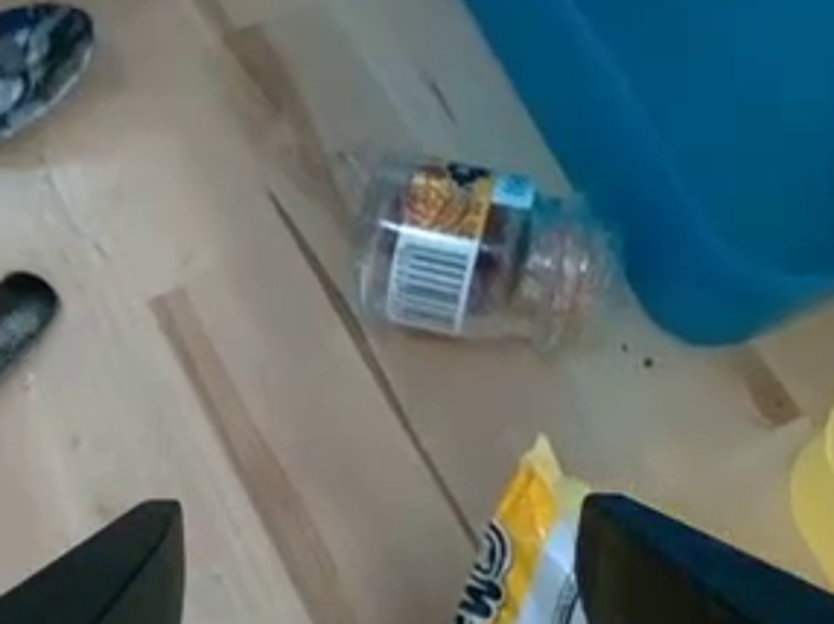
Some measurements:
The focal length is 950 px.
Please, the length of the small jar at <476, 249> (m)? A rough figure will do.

roughly 0.06 meters

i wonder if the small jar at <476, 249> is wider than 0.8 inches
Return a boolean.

true

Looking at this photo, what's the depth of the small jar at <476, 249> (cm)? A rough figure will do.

roughly 21 centimeters

